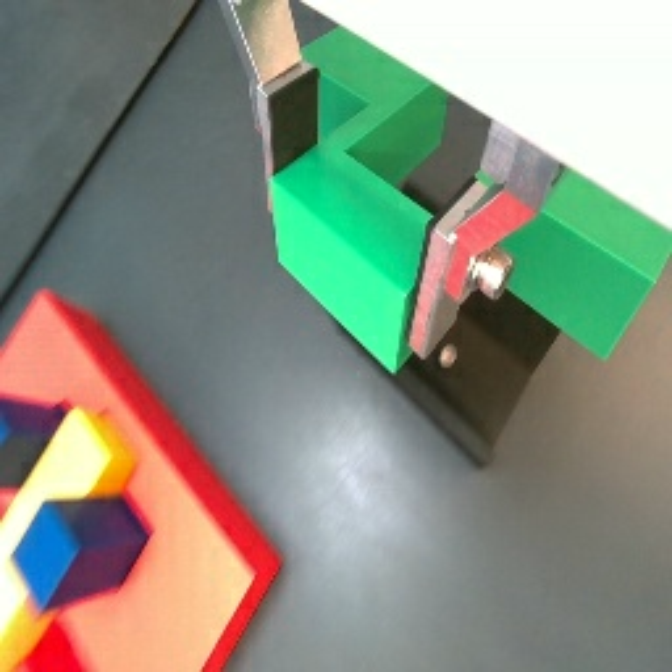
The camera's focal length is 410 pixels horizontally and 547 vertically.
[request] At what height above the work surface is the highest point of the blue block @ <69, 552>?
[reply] Approximately 110mm
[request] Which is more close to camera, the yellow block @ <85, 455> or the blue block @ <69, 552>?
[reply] The blue block
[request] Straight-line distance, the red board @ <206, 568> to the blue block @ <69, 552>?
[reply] Approximately 72mm
